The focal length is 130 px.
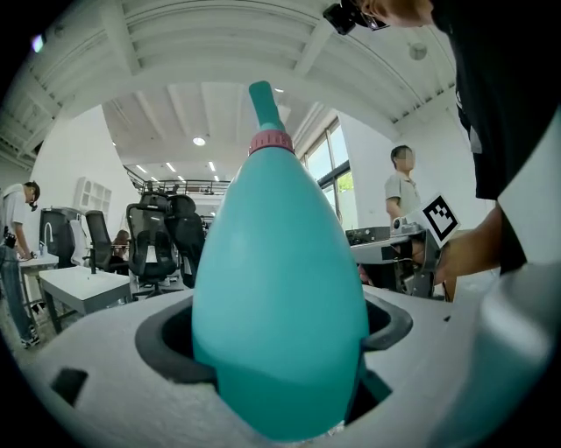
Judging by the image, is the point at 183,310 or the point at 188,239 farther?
the point at 188,239

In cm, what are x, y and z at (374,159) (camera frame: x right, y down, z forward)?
(191.9, -130.1, 221.9)

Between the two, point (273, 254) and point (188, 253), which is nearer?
point (273, 254)

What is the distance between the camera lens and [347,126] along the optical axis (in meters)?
2.76

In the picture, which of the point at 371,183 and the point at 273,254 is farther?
the point at 371,183

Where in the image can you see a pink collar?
(270, 141)

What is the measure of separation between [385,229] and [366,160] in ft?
5.41

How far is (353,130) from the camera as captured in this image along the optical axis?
2.61 m

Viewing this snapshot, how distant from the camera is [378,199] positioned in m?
2.25

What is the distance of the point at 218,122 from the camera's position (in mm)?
4491

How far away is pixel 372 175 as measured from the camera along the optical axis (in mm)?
2332

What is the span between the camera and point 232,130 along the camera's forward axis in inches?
199.27

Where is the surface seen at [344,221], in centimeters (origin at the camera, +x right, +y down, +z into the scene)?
(184.5, -3.6, 364.2)

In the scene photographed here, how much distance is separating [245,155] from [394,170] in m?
6.83

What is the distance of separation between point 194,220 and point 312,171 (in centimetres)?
532.4

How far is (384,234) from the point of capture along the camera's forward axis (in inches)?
65.42

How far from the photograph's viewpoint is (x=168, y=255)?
3.409 ft

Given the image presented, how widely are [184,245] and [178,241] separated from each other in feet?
0.26
